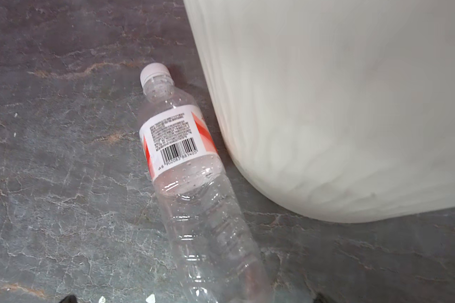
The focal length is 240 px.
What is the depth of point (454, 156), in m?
0.066
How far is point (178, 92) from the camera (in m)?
0.217
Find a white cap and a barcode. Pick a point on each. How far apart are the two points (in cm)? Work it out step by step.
White cap: at (154, 70), depth ≈ 24.2 cm
Barcode: at (179, 152), depth ≈ 18.9 cm
Difference across the image ≈ 8.7 cm
Depth difference = 24.2 − 18.9 = 5.3 cm
Total distance = √(difference across the image² + depth difference²) = √(8.7² + 5.3²) = 10.2 cm
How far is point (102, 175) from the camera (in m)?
0.268
